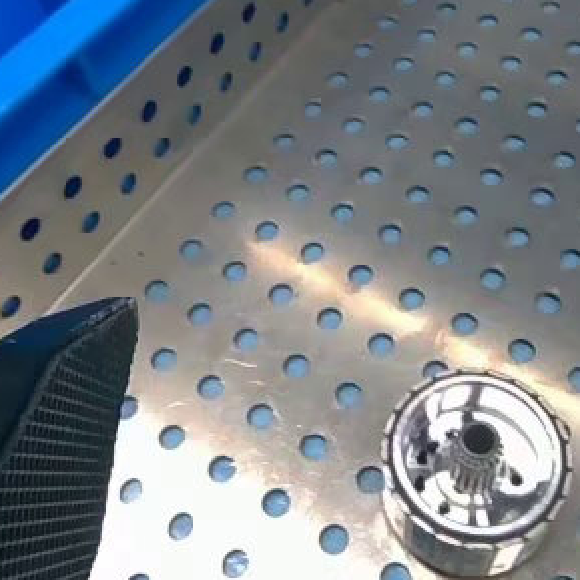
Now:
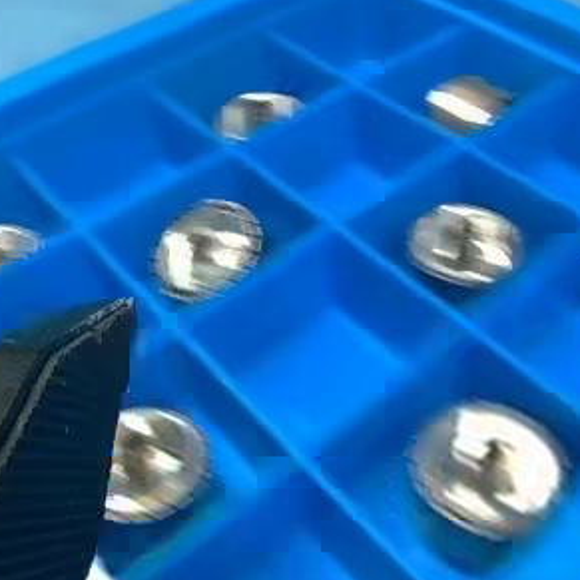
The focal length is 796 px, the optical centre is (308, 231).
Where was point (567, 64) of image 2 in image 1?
out of view
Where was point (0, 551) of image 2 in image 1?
on the gripper
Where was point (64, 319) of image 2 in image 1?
on the gripper
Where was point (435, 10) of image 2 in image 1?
out of view
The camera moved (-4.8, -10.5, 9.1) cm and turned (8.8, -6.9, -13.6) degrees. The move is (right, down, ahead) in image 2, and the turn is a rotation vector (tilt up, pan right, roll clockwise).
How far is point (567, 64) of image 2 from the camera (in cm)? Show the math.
In image 1: out of view, so can't triangulate
Estimated depth ≈ 30.1 cm
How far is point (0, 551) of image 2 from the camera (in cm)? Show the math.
In image 1: it moves with the camera, so can't triangulate
Estimated depth ≈ 6.5 cm
